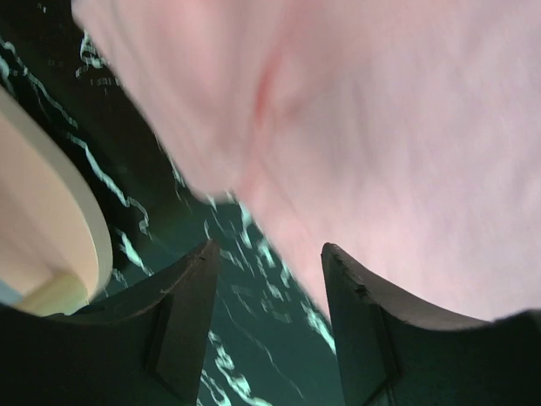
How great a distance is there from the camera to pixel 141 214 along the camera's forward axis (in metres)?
0.254

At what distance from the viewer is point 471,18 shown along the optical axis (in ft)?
0.442

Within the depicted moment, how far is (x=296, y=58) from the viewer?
0.546ft

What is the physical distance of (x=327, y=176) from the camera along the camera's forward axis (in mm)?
187

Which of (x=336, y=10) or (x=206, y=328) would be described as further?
(x=336, y=10)

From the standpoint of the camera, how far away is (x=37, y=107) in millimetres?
243

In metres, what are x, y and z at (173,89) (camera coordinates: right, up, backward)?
(-0.056, 0.066, -0.198)

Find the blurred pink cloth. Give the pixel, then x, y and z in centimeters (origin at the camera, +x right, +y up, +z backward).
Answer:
(387, 126), at (5.7, 3.7, -16.5)

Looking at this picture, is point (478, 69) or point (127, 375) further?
point (478, 69)

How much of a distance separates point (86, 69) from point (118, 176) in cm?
7.2

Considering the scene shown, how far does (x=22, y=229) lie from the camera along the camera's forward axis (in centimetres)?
26.6

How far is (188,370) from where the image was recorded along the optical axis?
102 millimetres

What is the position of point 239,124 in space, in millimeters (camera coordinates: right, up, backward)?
(-18, 45, -193)

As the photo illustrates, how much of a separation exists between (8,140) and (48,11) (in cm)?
8.6

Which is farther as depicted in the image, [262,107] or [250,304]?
[250,304]

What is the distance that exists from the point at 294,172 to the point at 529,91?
113mm

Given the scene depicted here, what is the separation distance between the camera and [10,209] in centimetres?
26.0

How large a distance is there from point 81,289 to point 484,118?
0.293 m
